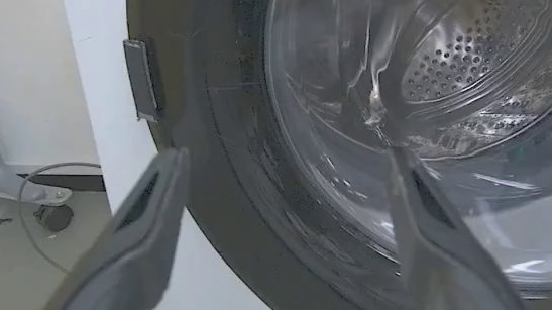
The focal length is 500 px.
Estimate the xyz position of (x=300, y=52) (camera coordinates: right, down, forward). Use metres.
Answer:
(0.019, -0.084, 0.403)

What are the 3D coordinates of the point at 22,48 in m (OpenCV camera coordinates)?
(-0.510, -0.213, 1.000)

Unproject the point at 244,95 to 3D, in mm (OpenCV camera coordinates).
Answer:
(-25, -47, 389)

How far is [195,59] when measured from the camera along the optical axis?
0.368 meters

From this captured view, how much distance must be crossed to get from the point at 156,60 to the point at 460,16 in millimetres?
241

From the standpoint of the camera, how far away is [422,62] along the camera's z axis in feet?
1.342

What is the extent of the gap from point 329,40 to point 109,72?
7.03 inches

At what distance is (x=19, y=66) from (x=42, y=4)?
150 mm

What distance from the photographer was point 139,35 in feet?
1.178

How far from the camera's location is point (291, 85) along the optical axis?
1.349ft

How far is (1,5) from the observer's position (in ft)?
3.146

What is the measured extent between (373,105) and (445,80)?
64 mm

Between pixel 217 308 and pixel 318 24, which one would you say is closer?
pixel 318 24

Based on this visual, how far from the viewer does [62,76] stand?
1020mm

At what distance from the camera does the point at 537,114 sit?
41.4 cm

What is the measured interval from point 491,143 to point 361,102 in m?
0.122

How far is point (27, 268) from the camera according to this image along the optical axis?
3.088 ft

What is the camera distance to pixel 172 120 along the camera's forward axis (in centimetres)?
38.2

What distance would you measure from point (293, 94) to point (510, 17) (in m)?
0.185
